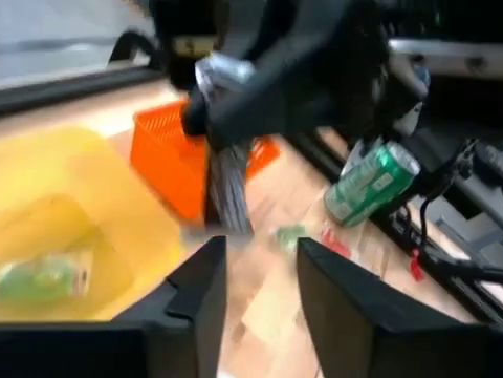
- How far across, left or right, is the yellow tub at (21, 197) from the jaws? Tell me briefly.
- Maybe 6.7 in left.
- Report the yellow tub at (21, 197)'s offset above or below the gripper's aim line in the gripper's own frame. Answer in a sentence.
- For the arm to point straight at the yellow tub at (21, 197), its up/down shift in the tool frame is 1.4 in down.
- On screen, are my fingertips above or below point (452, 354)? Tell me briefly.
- The fingertips appear above point (452, 354) in the picture.
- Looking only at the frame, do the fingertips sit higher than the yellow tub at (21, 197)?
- No.
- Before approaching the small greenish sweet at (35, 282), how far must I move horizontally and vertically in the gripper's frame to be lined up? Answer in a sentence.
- To center the small greenish sweet at (35, 282) on the tool axis, the gripper moves 5.4 in left and 2.9 in down.
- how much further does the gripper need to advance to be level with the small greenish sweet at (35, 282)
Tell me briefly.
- 3.4 in more.
